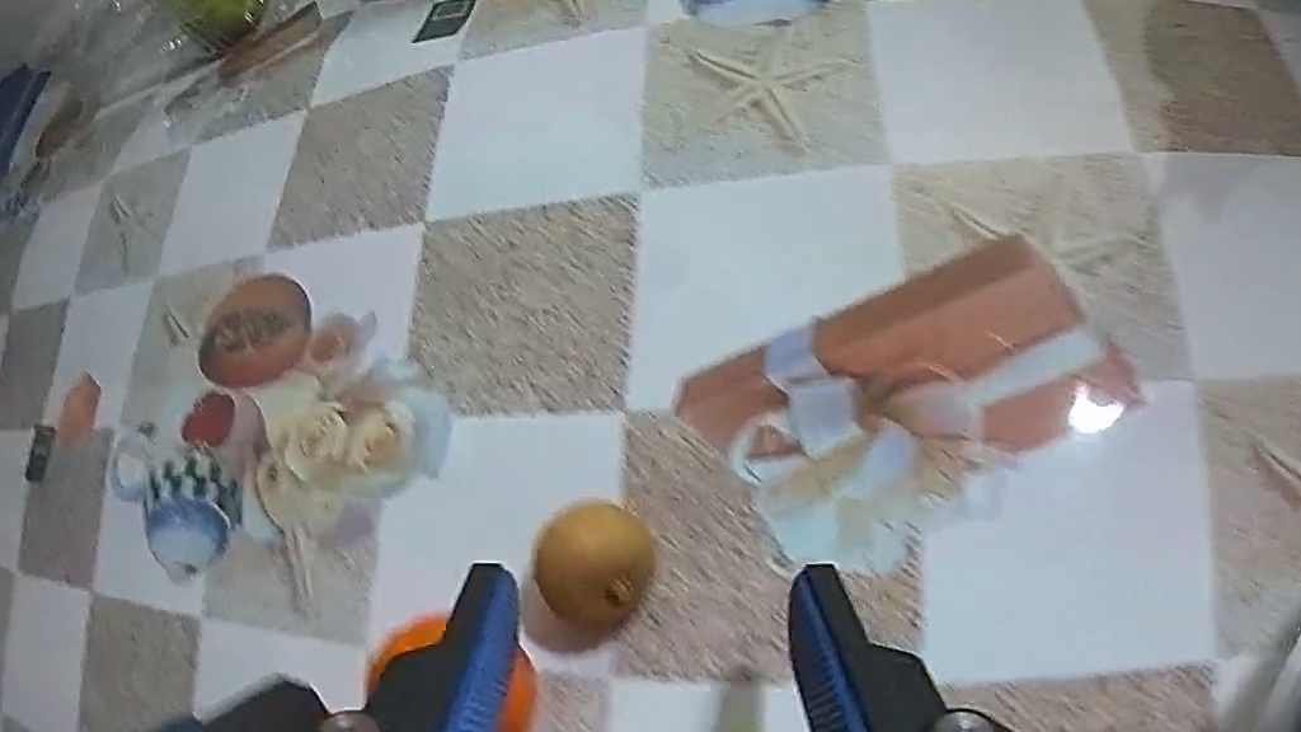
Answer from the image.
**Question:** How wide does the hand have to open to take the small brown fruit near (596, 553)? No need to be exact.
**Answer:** Best guess: 24 mm.

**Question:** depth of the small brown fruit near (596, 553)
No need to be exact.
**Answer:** It's 151 mm away.

